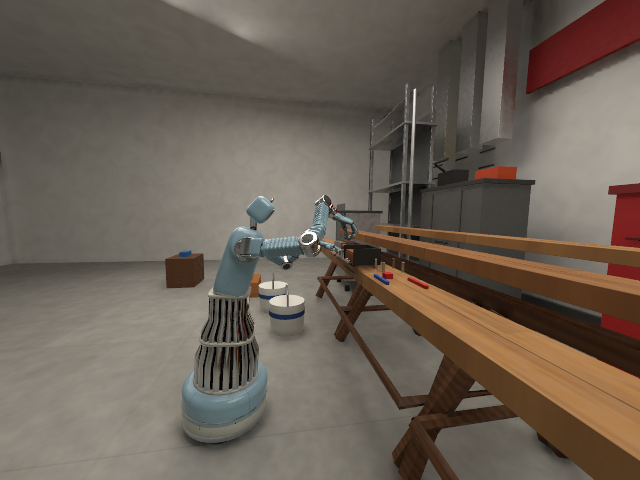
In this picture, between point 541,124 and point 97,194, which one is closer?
point 541,124

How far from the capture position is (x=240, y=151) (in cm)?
640.2

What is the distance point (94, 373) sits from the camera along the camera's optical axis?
183.0cm

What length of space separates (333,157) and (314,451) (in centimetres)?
651.6

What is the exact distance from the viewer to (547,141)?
10.598 ft

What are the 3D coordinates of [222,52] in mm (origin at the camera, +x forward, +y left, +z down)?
(4598, 1818, -3496)

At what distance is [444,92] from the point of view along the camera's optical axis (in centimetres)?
437.7

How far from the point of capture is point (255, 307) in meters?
3.18

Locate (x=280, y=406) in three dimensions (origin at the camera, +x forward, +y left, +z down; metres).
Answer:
(1.530, 0.245, 1.033)

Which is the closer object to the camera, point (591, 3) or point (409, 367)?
point (409, 367)

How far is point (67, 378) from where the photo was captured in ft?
5.81

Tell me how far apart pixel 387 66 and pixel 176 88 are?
4.90 metres

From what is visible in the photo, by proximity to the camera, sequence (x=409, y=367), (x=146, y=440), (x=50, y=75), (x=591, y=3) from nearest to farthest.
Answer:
1. (x=146, y=440)
2. (x=409, y=367)
3. (x=591, y=3)
4. (x=50, y=75)

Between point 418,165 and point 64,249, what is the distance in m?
8.20

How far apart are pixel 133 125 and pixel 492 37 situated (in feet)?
24.04

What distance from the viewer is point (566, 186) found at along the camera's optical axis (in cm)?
302.1

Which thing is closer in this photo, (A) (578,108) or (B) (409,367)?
(B) (409,367)

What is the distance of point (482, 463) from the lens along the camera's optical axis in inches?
46.74

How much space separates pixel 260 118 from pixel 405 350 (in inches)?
249.69

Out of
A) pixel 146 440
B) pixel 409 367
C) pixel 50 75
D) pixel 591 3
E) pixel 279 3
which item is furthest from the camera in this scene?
pixel 50 75

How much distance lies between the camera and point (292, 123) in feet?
21.49

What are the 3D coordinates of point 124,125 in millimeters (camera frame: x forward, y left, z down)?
(5913, 4688, -2746)

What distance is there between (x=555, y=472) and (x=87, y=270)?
7210 millimetres
